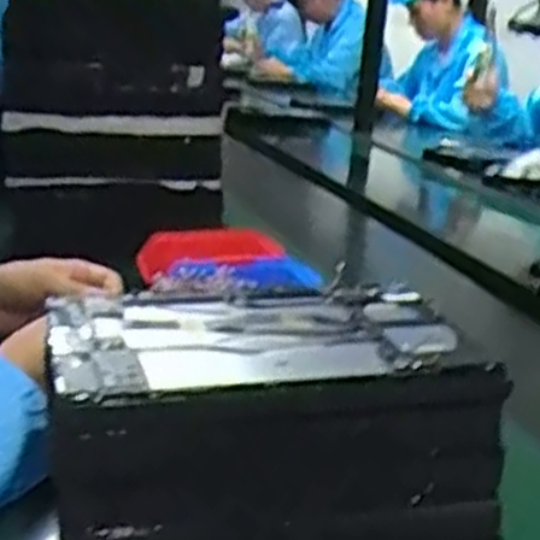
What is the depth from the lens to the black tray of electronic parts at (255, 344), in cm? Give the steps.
Opposite edges: (48, 360), (456, 331)
Real span parallel to the image plane: about 24.2 cm
Span in the image = sqrt((456 - 48)^2 + (360 - 331)^2) = 409 px
Focal length: about 960 px
Depth = focal length * real span / span in the image = 960 * 24.2 / 409 = 56.8 cm
